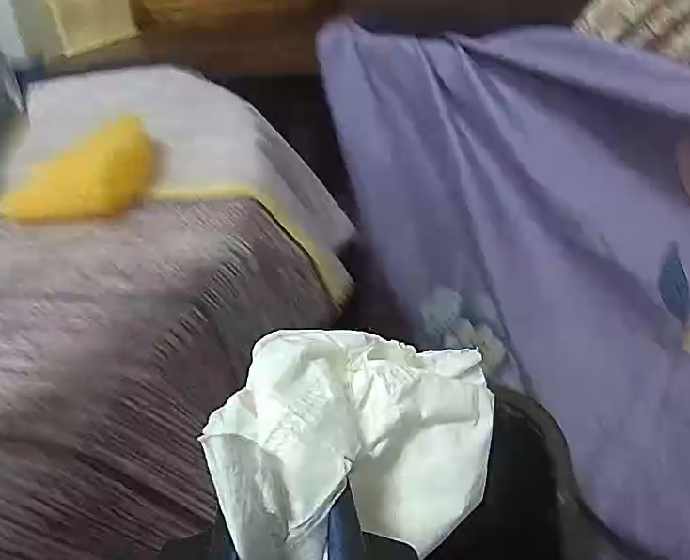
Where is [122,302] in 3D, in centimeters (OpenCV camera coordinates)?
(-8.7, 0.8, 21.5)

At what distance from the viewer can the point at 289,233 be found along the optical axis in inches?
11.32

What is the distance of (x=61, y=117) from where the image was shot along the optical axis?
0.451 meters

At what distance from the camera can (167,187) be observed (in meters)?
0.296

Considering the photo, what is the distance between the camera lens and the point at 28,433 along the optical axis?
0.161 meters

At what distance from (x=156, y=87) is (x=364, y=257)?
10.76 inches

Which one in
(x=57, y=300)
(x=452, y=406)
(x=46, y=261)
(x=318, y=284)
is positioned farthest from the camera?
(x=318, y=284)

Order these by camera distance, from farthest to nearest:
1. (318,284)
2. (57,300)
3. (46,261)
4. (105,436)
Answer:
1. (318,284)
2. (46,261)
3. (57,300)
4. (105,436)

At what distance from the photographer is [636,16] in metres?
0.411

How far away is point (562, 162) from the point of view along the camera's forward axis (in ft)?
1.475

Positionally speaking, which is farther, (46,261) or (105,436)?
(46,261)

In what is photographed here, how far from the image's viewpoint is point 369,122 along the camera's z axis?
55.0 centimetres

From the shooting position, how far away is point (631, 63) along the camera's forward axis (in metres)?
0.368

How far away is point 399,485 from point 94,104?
0.461 metres

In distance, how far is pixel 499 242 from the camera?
1.649ft

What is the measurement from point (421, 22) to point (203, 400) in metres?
0.428

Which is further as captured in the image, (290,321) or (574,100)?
(574,100)

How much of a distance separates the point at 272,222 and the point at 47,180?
0.438 feet

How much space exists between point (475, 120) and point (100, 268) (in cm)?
36.3

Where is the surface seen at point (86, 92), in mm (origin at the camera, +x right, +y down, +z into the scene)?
(-247, -191, 509)

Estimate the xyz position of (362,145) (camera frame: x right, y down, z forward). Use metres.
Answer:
(0.019, -0.133, 0.562)

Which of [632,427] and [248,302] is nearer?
[248,302]

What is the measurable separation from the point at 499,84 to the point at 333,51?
0.169 meters
